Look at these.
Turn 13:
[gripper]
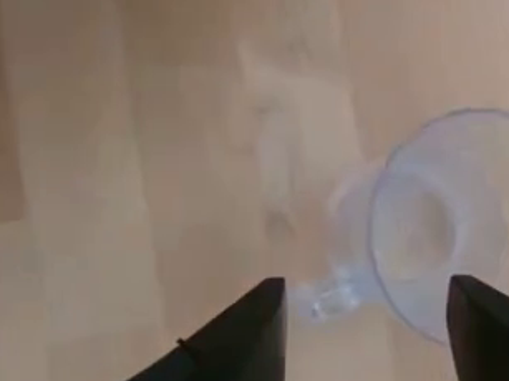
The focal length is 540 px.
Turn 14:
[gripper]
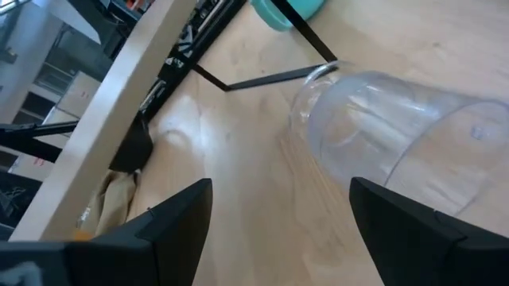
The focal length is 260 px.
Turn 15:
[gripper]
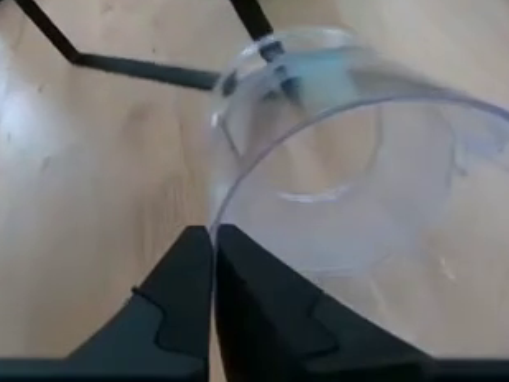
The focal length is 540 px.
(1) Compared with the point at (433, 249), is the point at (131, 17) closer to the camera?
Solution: No
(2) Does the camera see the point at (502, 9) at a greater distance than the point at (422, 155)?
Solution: Yes
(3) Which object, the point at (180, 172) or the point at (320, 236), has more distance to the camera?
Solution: The point at (180, 172)
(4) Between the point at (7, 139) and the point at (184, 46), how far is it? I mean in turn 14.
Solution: Approximately 47.1 cm
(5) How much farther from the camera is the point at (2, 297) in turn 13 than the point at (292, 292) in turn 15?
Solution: 14.9 cm
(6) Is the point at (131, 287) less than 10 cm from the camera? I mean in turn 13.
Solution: No
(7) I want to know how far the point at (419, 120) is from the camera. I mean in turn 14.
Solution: Approximately 16.7 cm
